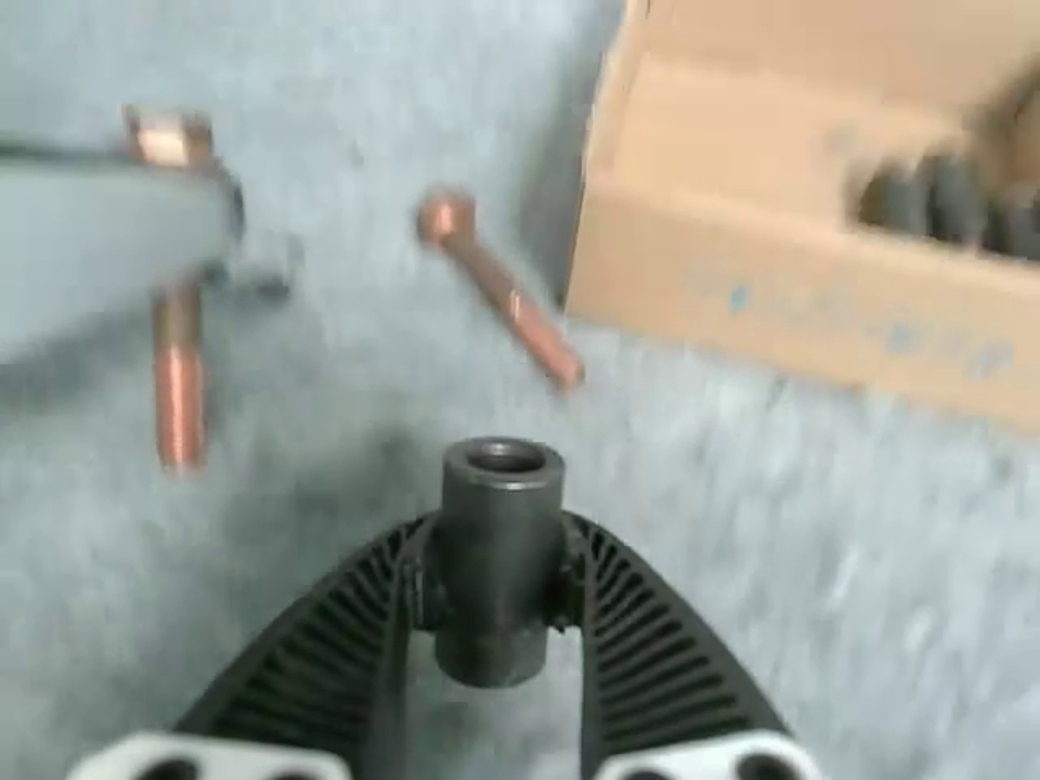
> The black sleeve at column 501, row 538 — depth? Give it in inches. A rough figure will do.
4in
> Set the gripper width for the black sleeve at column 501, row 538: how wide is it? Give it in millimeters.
21mm
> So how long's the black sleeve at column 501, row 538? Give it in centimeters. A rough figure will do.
4cm
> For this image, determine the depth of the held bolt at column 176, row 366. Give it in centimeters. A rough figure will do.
16cm
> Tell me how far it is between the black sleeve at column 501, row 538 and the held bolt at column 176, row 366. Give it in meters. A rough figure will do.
0.09m
